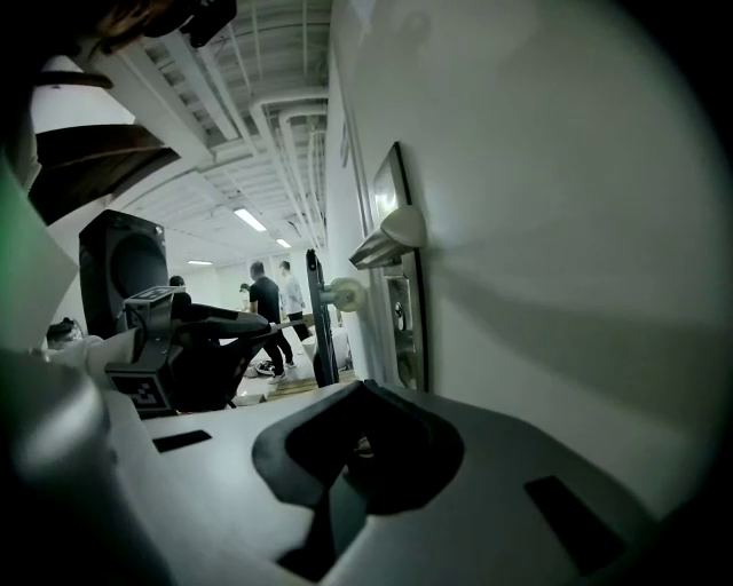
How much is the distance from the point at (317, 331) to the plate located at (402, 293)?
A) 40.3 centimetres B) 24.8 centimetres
A)

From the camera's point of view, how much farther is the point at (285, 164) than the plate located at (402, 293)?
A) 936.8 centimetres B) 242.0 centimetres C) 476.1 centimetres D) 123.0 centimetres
D)

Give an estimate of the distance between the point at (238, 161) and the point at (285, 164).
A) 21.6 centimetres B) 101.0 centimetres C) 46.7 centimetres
C)

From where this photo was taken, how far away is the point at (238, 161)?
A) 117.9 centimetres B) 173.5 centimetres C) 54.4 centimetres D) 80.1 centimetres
A)

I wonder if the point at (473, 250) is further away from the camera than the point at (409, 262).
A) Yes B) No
B)

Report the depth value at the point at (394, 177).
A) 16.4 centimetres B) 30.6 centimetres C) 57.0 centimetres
A)

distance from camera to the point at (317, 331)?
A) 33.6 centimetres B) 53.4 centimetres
B)

